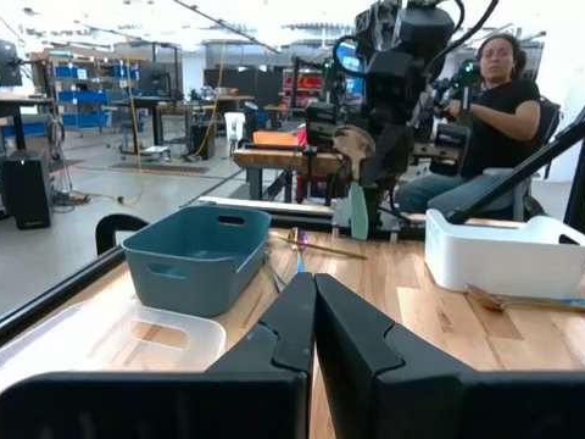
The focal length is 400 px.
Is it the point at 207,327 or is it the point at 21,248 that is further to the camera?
the point at 21,248

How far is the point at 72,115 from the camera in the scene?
526.4cm

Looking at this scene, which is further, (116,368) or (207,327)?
(207,327)

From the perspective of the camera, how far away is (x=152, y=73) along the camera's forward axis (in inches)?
195.67

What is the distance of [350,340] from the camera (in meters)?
0.070

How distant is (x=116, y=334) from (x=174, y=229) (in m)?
0.205

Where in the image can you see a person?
(494, 110)

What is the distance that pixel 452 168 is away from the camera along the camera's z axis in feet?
1.431

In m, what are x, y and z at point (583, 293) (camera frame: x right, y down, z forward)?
(0.411, 0.105, 0.566)

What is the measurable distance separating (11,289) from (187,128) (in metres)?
3.565

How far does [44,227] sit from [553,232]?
3.572 metres

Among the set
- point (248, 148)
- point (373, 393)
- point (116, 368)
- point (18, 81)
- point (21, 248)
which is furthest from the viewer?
point (18, 81)

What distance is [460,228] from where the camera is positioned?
0.652 m

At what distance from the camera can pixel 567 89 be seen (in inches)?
151.38

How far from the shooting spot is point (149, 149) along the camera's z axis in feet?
17.483

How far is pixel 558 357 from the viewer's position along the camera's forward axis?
419mm

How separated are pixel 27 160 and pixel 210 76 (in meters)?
2.620

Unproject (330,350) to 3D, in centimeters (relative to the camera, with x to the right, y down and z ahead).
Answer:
(0.8, 2.8, 8.4)
